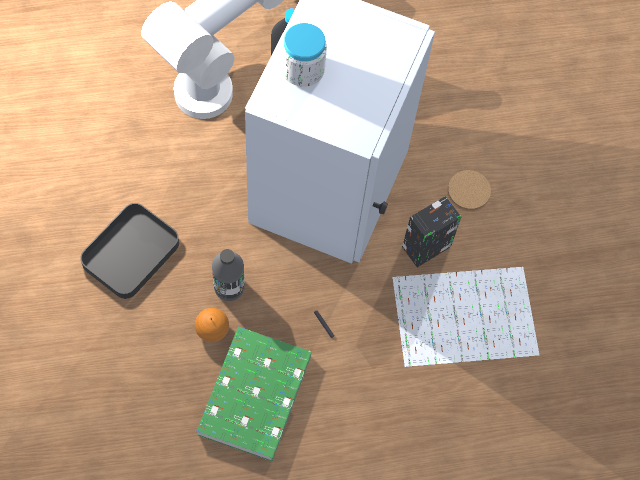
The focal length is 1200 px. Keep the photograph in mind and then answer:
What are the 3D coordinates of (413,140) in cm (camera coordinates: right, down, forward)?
(22.0, -23.4, 282.3)

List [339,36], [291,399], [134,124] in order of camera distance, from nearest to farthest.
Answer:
1. [339,36]
2. [291,399]
3. [134,124]

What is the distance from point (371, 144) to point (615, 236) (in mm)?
781

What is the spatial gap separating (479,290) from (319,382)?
0.417 meters

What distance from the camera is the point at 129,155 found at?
2775 mm

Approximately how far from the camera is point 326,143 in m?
2.246

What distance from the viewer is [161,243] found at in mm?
2686

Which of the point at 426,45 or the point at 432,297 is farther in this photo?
the point at 432,297

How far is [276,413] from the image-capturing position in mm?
2506

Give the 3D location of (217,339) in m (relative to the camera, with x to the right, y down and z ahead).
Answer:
(-0.218, 0.212, 2.562)

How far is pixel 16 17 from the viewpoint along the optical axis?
2.915 meters

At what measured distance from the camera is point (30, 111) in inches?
110.69

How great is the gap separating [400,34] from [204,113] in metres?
0.626

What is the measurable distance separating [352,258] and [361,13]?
570mm

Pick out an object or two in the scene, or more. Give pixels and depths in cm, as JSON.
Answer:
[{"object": "coaster", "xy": [469, 189], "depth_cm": 277.2}]

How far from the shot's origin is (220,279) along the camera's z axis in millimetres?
2534

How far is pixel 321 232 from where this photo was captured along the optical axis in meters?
2.606
